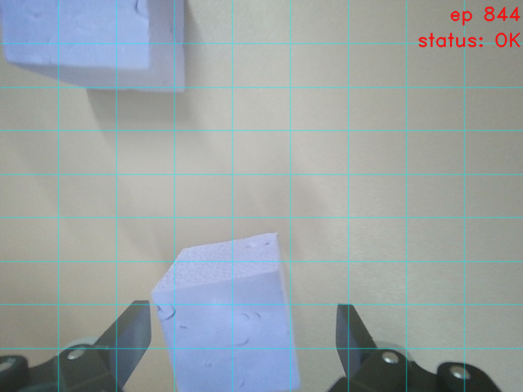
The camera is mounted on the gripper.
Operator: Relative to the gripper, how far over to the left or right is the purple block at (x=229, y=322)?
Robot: 0.2 in left
